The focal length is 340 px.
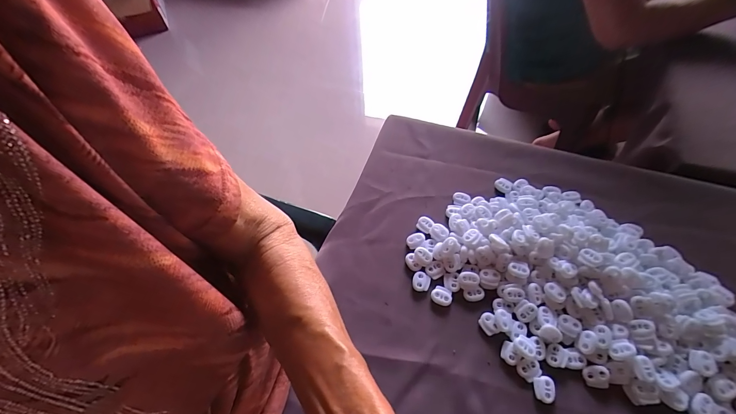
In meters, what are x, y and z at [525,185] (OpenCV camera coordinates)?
(0.200, -0.027, 0.431)

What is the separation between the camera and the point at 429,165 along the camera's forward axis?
467 millimetres

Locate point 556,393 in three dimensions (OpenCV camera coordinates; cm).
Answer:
(17.5, 17.4, 31.6)

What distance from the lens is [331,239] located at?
0.418 meters

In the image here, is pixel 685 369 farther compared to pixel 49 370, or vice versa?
pixel 685 369

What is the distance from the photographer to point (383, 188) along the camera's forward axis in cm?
45.4

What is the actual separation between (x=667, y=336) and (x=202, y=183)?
422mm

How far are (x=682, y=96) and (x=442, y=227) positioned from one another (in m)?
0.401

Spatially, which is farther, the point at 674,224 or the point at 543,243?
the point at 674,224

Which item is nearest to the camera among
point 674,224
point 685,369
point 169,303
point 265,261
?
point 169,303

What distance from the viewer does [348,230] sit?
424mm

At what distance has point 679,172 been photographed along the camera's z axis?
43.4 cm

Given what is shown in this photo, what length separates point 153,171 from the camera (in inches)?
6.87

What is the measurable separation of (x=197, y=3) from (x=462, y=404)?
285.1 centimetres

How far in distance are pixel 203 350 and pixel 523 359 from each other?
0.286 meters

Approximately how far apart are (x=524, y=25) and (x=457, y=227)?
0.530 meters

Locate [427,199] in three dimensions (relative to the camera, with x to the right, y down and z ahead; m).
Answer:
(0.077, -0.010, 0.441)

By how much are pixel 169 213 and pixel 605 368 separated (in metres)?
0.389

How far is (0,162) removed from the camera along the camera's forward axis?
121 mm

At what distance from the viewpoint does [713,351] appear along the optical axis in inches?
12.29

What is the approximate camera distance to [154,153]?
0.171 metres

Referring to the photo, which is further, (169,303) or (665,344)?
(665,344)

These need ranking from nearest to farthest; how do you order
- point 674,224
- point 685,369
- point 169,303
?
point 169,303, point 685,369, point 674,224
